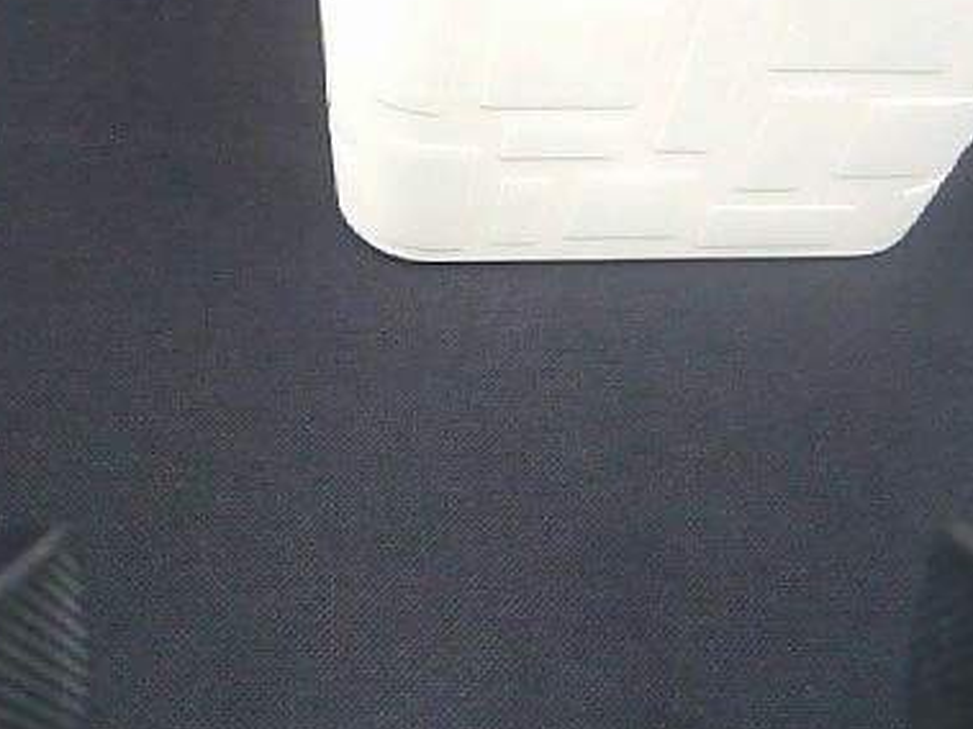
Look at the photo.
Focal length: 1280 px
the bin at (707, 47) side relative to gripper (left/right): right
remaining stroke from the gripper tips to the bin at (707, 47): 26 centimeters
